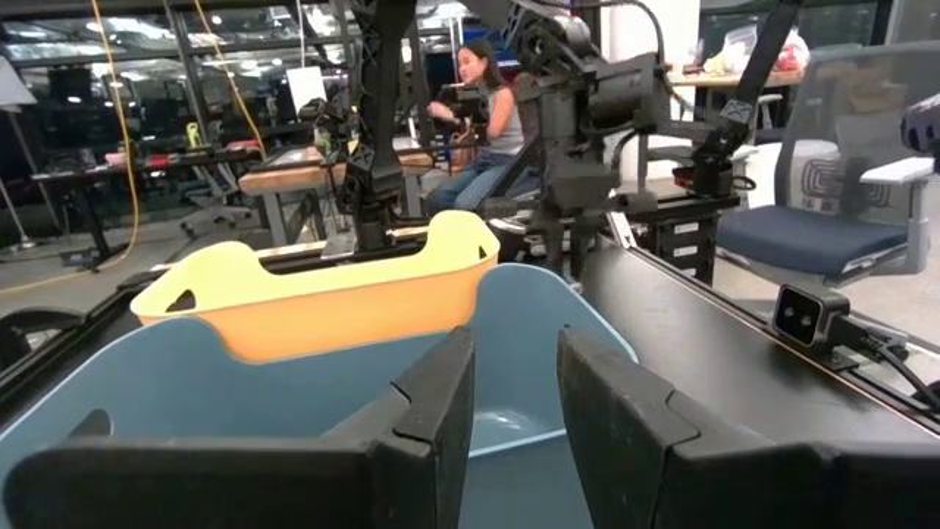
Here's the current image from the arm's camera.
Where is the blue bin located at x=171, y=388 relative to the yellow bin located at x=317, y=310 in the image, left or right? Left.
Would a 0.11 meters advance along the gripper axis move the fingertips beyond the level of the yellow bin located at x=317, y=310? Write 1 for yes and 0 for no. 0
